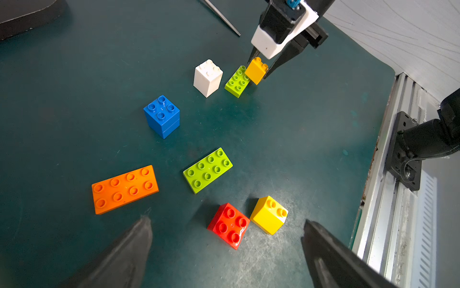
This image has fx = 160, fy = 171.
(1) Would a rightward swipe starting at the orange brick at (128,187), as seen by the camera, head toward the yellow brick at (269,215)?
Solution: yes
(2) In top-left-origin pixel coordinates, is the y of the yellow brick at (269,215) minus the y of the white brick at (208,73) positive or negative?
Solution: positive
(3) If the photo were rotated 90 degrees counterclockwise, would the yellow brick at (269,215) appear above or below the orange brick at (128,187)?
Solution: above
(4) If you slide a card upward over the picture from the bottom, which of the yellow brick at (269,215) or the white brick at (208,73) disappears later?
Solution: the white brick
